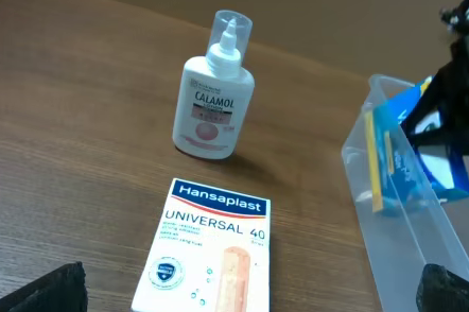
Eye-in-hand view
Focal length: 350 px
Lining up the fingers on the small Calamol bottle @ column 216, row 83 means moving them 3.1 cm left and 0.3 cm up.
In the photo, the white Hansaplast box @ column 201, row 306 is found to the left of the gripper.
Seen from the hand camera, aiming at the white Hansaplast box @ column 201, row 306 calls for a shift down.
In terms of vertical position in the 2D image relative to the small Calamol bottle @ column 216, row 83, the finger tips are further down.
